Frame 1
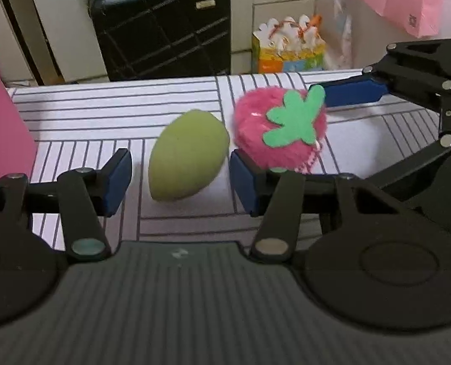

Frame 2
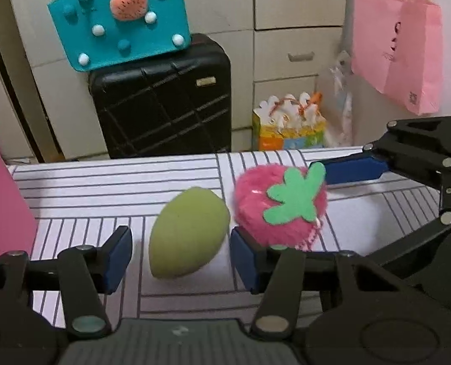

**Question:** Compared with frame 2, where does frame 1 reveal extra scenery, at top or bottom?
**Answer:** bottom

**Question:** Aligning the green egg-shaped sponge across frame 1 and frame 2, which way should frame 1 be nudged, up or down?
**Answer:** down

